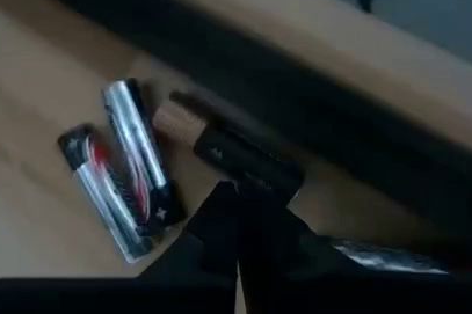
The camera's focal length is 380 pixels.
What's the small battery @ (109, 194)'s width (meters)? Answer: 0.012 meters
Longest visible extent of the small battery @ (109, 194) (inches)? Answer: 1.9 inches
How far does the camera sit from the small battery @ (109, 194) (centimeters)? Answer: 12.2 centimeters
